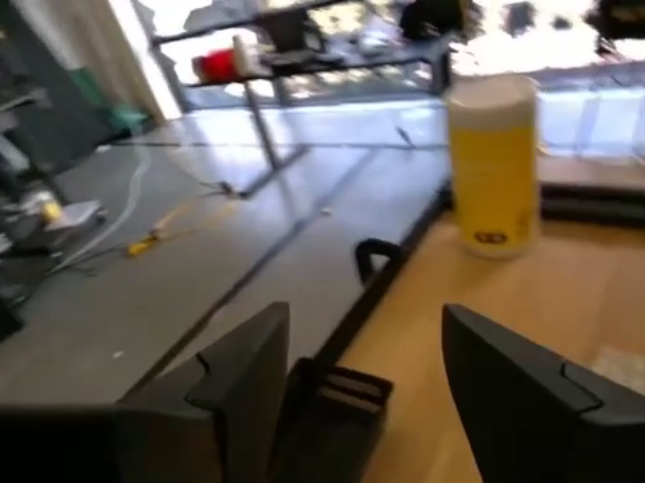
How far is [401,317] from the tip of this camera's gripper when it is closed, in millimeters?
450

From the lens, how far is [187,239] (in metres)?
2.659

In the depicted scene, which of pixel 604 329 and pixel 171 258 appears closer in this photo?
pixel 604 329

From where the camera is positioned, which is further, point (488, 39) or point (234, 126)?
point (234, 126)

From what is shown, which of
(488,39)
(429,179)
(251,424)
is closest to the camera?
(251,424)

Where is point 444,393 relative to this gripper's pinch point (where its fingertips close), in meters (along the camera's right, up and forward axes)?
(0.114, -0.136, 0.333)

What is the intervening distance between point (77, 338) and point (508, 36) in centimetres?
320.4

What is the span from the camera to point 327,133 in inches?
136.82

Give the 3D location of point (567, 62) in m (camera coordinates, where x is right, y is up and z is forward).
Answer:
(1.675, 1.226, 2.952)

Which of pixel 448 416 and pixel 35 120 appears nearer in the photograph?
pixel 448 416

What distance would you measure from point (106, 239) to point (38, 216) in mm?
536

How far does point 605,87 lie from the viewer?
2766 mm

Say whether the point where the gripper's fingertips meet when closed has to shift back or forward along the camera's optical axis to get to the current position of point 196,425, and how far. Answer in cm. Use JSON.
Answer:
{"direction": "back", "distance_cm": 5.9}

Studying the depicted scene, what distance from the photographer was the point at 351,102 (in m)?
3.822

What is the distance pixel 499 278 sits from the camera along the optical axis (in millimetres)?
554

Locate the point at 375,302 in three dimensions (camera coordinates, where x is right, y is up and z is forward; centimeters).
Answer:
(7.0, -8.1, 57.2)

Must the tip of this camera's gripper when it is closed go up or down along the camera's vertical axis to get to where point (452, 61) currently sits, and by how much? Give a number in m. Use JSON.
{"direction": "up", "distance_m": 0.858}

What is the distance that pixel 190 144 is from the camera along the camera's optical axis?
4.200m

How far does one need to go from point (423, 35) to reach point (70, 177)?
3.581 metres

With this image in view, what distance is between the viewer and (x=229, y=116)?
4551mm

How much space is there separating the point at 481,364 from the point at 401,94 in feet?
12.111

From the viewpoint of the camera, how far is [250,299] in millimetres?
2010

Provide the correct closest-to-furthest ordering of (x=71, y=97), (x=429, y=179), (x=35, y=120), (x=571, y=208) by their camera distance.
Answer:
(x=571, y=208) < (x=429, y=179) < (x=35, y=120) < (x=71, y=97)

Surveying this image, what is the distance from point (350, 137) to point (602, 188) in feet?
9.101

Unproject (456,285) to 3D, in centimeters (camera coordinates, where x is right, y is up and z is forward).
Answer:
(17.3, -5.7, 56.3)

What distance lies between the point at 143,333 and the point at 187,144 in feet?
8.687

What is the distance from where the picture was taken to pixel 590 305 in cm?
48.3
